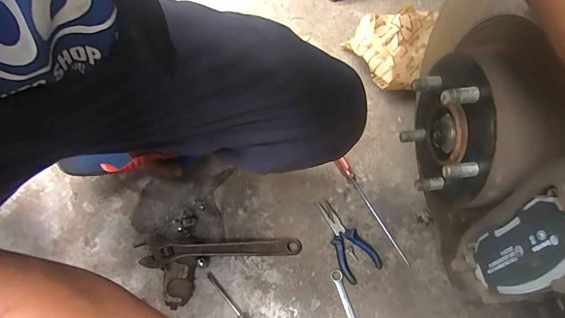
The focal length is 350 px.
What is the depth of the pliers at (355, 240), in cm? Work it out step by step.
Edge pixels: (318, 202), (381, 268)
Real span across the line of sight: about 16.8 cm
Span in the image = sqrt((381 - 318)^2 + (268 - 202)^2) = 91 px
Depth = focal length * real span / span in the image = 350 * 16.8 / 91 = 64.6 cm
